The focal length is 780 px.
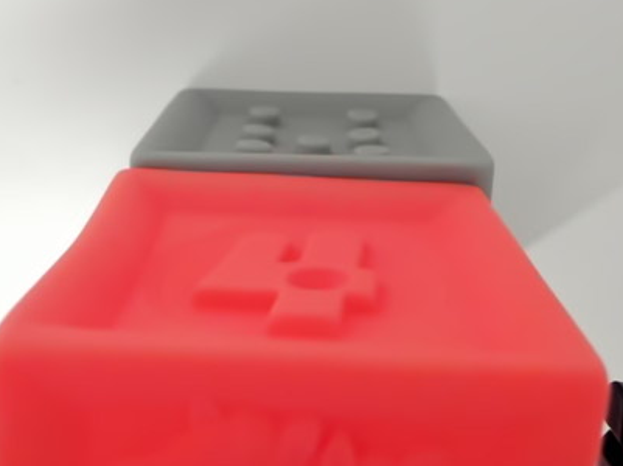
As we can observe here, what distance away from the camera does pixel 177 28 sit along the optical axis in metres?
0.16

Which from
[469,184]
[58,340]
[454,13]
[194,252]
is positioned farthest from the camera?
[454,13]

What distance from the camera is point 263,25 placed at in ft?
0.53

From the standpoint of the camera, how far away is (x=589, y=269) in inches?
7.06

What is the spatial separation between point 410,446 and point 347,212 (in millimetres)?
45

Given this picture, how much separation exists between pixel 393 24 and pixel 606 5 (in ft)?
0.14

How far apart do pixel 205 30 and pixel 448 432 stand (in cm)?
11.4

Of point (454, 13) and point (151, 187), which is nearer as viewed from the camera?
point (151, 187)

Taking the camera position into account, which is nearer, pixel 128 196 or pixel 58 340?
pixel 58 340

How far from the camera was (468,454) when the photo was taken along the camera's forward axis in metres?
0.07

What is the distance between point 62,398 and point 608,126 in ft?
0.45

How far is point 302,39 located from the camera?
0.530ft

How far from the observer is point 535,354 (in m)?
0.07

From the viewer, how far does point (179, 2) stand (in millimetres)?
159

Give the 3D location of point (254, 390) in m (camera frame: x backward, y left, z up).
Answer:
(-0.067, 0.005, -0.013)

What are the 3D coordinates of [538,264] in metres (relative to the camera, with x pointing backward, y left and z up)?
(-0.179, -0.051, -0.007)

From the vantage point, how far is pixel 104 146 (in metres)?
0.17

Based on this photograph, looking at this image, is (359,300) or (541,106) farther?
(541,106)

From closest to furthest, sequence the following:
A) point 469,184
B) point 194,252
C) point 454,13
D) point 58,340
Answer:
point 58,340 < point 194,252 < point 469,184 < point 454,13

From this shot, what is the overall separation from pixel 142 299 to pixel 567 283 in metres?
0.13

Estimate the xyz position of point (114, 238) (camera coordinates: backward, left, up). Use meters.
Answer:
(-0.089, 0.022, -0.001)

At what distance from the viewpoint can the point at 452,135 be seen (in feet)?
0.46

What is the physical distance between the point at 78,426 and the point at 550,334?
4.4 centimetres
